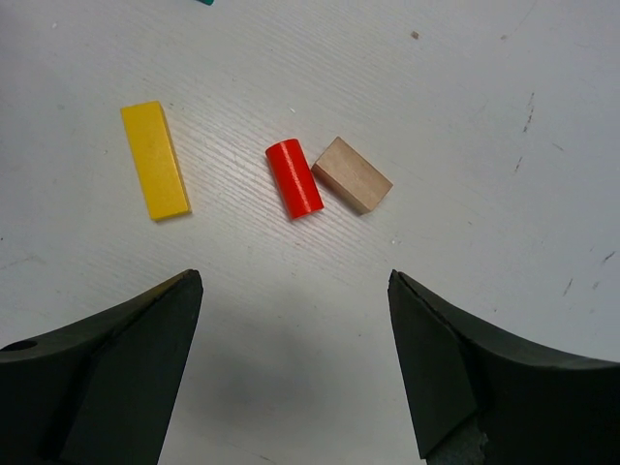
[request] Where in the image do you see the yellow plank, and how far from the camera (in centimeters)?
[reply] <155, 160>, 24 centimeters
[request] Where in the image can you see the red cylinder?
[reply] <294, 178>
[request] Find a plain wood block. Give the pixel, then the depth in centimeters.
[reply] <353, 174>, 25 centimeters
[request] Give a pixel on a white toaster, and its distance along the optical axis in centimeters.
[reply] not in this picture
